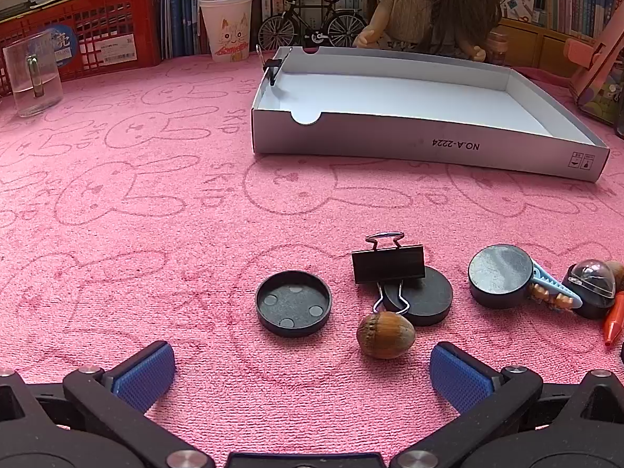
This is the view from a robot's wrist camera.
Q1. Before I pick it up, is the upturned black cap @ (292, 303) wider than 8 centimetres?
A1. No

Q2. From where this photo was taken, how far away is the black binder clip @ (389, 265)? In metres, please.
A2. About 0.177 metres

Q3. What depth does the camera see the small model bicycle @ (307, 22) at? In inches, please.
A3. About 21.2 inches

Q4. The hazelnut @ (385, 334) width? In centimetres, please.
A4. About 2.2 centimetres

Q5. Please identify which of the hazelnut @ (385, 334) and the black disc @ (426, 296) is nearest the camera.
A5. The hazelnut

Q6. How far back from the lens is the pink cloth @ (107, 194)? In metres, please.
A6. About 0.248 metres

